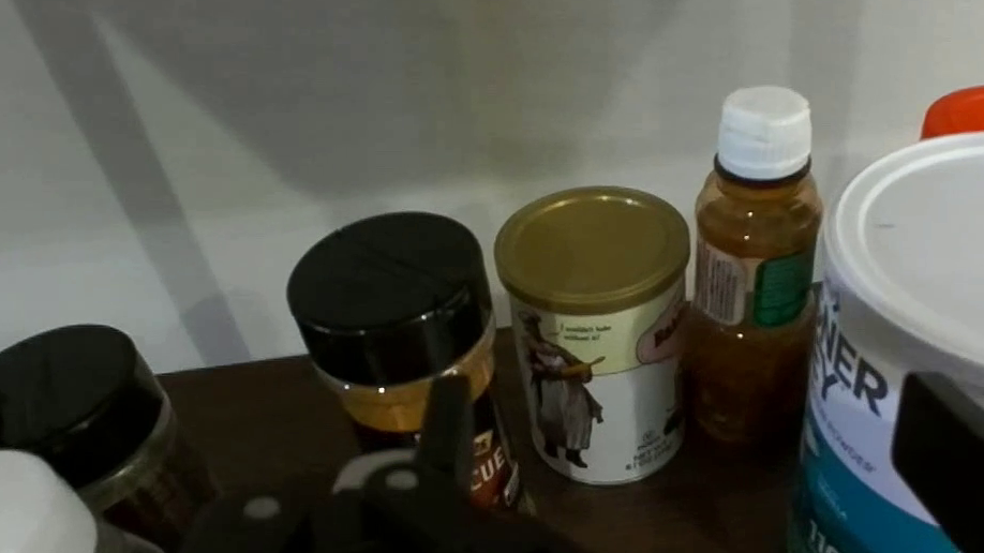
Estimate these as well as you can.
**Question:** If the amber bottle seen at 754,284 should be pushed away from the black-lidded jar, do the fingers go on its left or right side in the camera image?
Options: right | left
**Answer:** left

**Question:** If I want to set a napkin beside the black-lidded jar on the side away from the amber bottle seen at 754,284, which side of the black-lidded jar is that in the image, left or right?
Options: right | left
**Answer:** left

